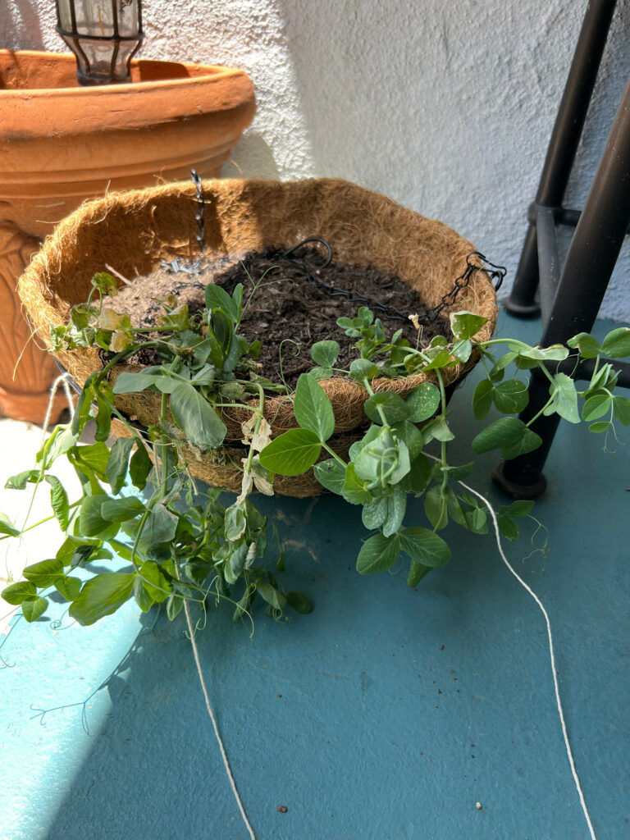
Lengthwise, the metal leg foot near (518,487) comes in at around 1.6 in.
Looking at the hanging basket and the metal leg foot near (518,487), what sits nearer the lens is the metal leg foot.
